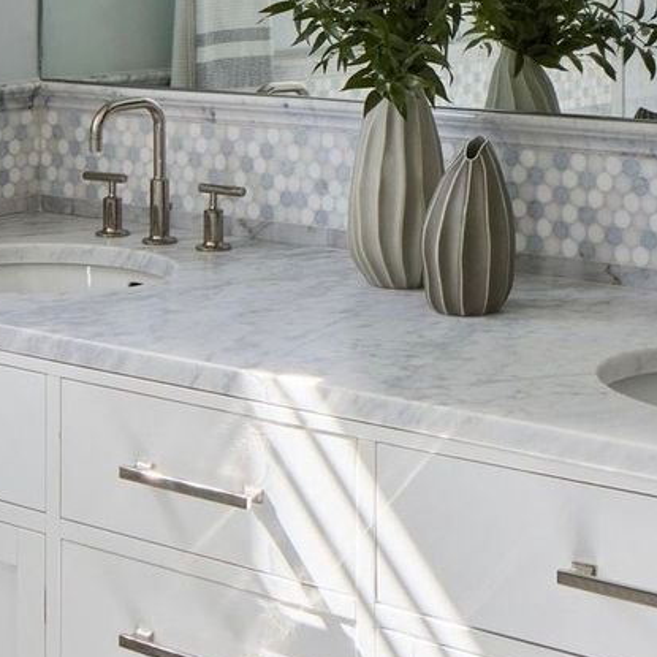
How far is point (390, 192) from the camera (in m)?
2.232
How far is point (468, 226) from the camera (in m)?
2.074
